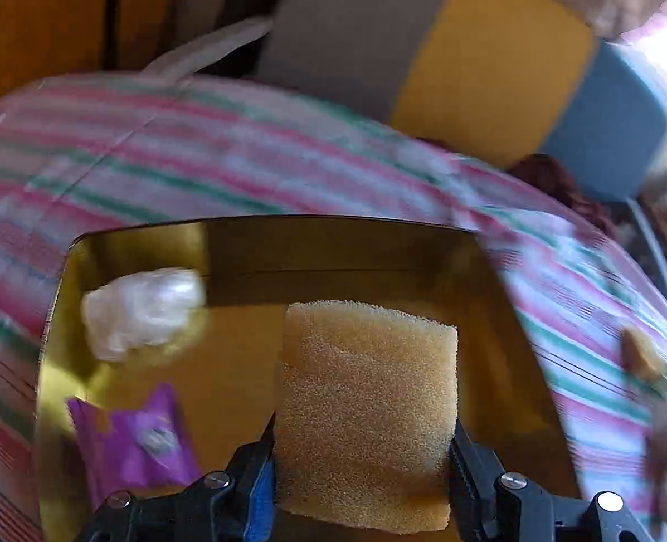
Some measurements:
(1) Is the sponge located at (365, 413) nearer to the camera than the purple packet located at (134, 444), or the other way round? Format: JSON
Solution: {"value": "sponge"}
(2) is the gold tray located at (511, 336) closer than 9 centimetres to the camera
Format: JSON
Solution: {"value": false}
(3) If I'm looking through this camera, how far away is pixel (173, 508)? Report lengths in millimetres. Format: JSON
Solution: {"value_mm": 63}
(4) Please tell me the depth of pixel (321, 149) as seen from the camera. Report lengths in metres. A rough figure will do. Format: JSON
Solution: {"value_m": 0.34}
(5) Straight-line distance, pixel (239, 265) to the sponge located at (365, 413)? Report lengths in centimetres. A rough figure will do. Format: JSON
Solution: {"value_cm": 15}
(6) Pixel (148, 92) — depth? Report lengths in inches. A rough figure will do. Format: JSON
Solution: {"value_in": 14}
